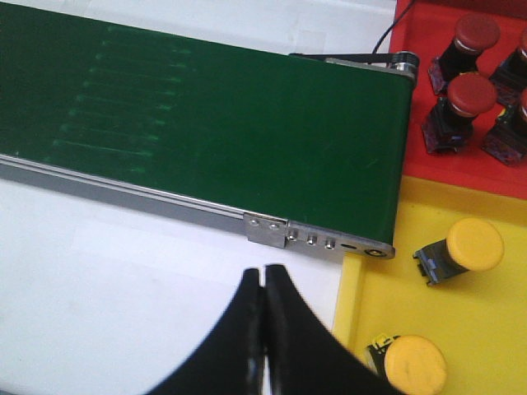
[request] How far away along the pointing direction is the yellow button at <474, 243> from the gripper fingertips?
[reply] 154 mm
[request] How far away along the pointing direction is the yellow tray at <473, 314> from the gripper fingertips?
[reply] 182 mm
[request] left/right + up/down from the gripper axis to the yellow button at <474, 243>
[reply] Right 143 mm; down 64 mm
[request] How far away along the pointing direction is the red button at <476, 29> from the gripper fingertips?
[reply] 285 mm
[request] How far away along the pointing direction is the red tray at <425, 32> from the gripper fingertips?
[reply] 389 mm
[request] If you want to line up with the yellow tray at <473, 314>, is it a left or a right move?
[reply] Right
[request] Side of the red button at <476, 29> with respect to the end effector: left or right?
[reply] Right
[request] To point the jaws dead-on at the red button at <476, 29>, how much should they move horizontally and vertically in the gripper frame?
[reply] Right 182 mm; up 75 mm
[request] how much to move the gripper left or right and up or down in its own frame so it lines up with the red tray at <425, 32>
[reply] Right 176 mm; up 73 mm
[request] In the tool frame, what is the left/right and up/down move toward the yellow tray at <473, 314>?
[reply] Right 170 mm; down 145 mm
